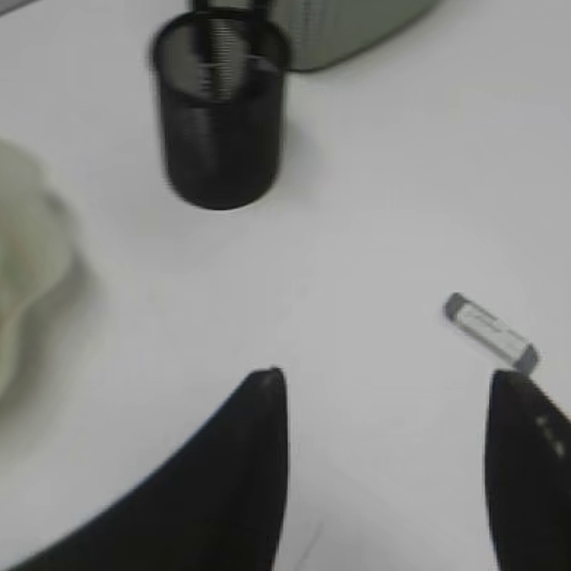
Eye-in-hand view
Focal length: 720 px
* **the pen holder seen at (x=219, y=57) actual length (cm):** 12.3
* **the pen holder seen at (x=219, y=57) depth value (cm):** 44.8
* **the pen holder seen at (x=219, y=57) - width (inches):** 2.8
